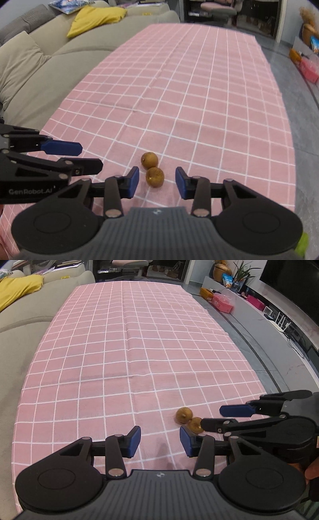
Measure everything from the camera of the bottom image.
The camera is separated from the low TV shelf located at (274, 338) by 113.7 cm.
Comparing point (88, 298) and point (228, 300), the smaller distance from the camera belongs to point (88, 298).
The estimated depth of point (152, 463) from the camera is 20.0 cm.
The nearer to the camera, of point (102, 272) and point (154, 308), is point (154, 308).
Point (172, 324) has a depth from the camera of 41.7 cm.
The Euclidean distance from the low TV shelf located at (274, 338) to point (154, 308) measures 141.4 cm.
